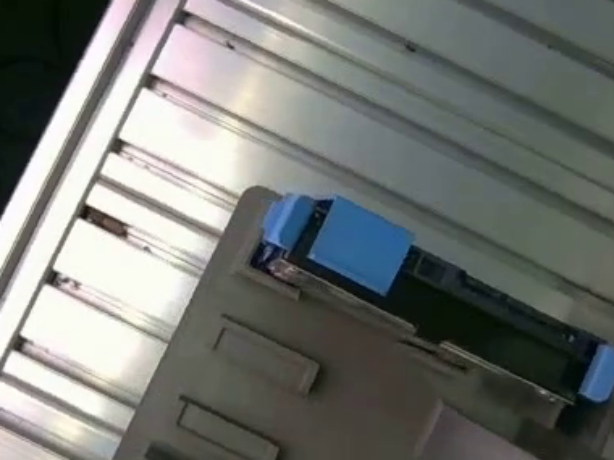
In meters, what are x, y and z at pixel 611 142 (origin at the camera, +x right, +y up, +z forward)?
(0.165, 0.047, 0.368)

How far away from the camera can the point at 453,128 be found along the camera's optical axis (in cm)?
36.0

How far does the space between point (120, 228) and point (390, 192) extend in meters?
0.148

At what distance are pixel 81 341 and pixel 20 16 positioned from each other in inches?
38.53

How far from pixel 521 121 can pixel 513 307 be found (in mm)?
194

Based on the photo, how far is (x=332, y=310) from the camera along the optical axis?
0.335 metres

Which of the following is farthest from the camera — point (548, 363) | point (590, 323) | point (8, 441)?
point (590, 323)

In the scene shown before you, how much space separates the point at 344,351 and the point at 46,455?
16.8cm

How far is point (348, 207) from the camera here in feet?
0.624

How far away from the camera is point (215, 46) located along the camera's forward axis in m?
0.350

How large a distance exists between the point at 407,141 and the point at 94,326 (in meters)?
0.196

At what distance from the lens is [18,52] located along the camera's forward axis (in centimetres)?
110.7

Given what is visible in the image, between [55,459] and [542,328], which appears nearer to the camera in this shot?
[542,328]

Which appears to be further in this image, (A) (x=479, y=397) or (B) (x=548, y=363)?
(A) (x=479, y=397)

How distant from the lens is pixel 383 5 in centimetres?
36.1

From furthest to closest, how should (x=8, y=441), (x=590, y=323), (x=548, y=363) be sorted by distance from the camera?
(x=590, y=323)
(x=8, y=441)
(x=548, y=363)

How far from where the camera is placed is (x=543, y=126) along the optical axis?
0.364 m

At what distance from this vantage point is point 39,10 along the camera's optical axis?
3.665 feet

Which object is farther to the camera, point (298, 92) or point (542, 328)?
point (298, 92)

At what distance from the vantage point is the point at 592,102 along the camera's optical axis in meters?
0.367

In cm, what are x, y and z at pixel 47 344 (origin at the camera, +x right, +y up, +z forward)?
(-13.8, -6.1, 32.8)

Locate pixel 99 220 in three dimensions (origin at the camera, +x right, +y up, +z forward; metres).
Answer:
(-0.113, 0.005, 0.341)

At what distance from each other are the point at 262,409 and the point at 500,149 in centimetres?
18.9
